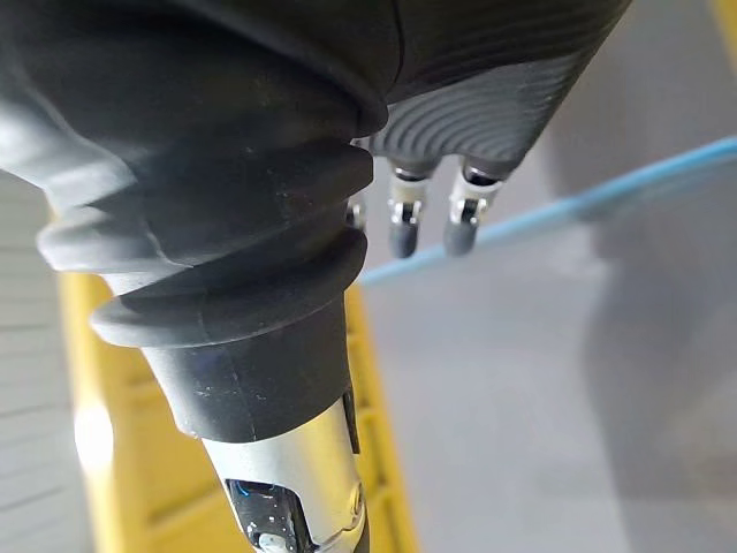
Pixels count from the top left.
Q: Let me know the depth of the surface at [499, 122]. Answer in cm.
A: 8
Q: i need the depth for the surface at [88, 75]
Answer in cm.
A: 4
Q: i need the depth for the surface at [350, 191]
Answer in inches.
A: 3
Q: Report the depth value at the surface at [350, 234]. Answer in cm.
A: 8
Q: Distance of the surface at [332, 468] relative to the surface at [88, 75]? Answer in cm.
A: 10
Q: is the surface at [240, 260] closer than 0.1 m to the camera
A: Yes.
